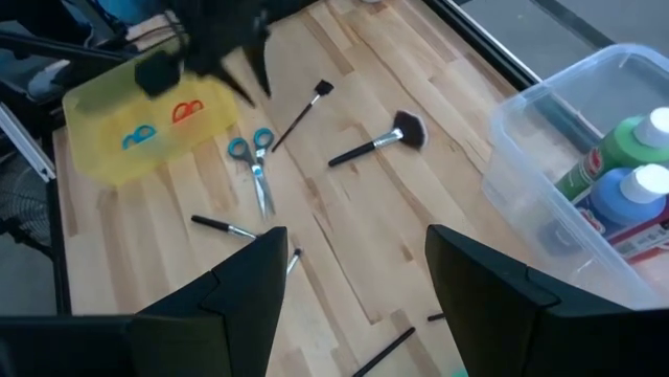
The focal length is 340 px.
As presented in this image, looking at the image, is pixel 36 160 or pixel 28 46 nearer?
pixel 28 46

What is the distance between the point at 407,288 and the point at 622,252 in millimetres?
240

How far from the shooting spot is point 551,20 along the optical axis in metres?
1.655

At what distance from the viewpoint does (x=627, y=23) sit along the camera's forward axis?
5.161 ft

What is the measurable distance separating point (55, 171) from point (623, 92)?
0.837 meters

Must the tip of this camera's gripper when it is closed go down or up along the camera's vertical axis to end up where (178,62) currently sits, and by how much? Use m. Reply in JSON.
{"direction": "up", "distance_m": 0.140}

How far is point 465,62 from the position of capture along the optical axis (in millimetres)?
549

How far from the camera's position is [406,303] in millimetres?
411

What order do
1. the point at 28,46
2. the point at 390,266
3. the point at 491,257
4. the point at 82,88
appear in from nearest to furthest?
the point at 491,257 → the point at 390,266 → the point at 28,46 → the point at 82,88

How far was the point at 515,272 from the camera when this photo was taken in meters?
0.075

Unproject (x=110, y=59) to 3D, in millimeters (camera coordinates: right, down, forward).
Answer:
(-378, -219, 577)

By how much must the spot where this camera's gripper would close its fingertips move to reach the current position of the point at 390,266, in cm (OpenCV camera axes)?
(6.4, 8.2, 32.3)

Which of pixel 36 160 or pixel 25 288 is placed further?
pixel 25 288

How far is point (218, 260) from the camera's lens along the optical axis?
471 millimetres

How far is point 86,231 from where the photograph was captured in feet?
1.718

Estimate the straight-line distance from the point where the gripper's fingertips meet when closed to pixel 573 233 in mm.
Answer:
271

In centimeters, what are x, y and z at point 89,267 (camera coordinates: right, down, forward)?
(-35.7, 11.8, 49.7)

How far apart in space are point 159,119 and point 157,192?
0.145 m

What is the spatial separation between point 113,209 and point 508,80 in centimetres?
64.9

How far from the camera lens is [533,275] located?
2.88 inches

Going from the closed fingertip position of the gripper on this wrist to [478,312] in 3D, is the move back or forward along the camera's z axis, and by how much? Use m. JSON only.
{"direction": "back", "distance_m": 0.027}

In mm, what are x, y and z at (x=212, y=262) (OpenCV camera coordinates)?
(-165, 104, 471)

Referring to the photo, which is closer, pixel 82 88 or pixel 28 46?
pixel 28 46

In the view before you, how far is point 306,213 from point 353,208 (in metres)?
0.066

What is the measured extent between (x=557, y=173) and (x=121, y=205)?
63.9 centimetres

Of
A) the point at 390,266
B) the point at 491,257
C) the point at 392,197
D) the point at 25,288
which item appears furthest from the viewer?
the point at 25,288

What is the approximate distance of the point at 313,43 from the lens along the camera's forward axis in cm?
62.1
